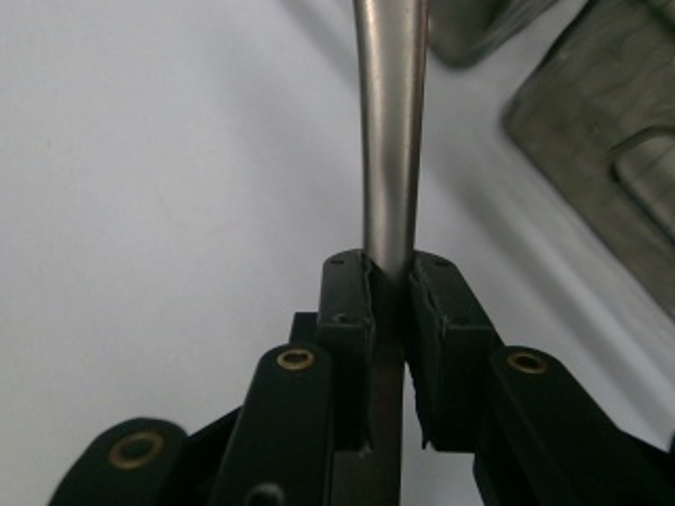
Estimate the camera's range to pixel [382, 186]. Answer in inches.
Around 3.4in
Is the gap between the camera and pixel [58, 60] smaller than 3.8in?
Nope
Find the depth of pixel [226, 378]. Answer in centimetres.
Around 15.5cm
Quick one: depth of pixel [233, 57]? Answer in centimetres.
Around 16.8cm
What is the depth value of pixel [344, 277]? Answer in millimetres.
Around 88mm
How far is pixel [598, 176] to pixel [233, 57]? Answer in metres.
Around 0.130m
